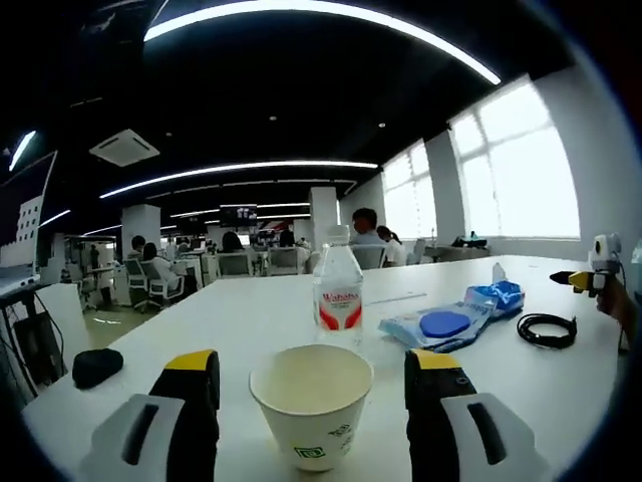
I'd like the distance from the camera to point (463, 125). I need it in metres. Point (463, 125) sits about 2.166 metres away.
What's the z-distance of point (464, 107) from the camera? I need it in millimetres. Depth: 2007 millimetres.
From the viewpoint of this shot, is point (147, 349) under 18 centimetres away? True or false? False
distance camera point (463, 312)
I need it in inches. That's 12.9 inches.
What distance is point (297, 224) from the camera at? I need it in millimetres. 5569 millimetres, roughly.
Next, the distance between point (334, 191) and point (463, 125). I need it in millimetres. Estimated: 3793 millimetres.
